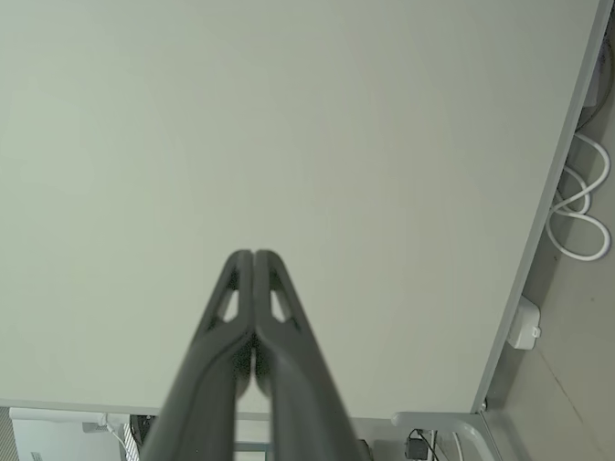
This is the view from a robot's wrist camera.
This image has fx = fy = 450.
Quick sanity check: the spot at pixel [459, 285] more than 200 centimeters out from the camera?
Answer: No.
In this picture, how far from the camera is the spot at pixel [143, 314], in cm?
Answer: 83.0
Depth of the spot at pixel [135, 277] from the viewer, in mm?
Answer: 792
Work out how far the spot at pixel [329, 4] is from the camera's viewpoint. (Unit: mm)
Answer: 616
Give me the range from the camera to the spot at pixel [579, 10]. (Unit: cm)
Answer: 64.5
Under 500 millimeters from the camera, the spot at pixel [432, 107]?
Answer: No.
